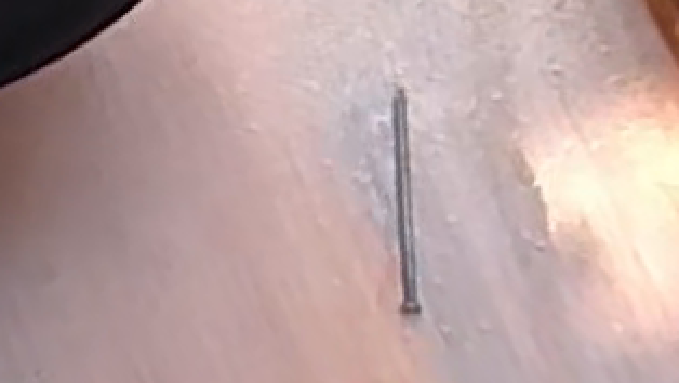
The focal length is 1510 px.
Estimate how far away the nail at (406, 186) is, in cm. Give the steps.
Opposite edges: (396, 84), (411, 316)
Physical span ≈ 7.6 cm
Span in pixels = √((411 - 396)² + (316 - 84)²) = 232 px
Distance from the camera = focal length × physical span / span in pixels = 1510 × 7.6 / 232 = 49.5 cm
